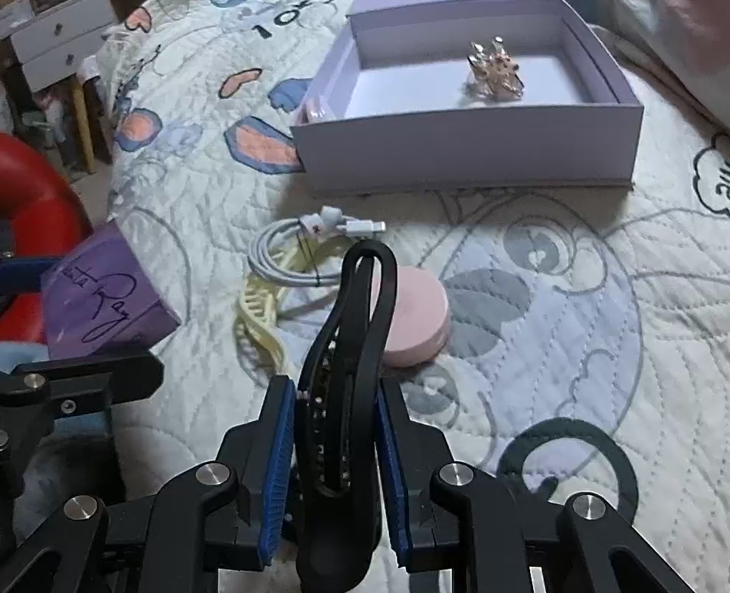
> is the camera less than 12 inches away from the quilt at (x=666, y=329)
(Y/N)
Y
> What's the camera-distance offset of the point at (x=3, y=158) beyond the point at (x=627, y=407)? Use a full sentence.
Along the optical axis, the point at (x=3, y=158) is offset behind the point at (x=627, y=407) by 18.5 inches.
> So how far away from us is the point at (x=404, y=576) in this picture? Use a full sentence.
Relative to the camera, the point at (x=404, y=576) sits at a depth of 5.7 inches.
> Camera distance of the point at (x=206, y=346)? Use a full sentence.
The point at (x=206, y=346) appears at a camera distance of 9.2 inches.
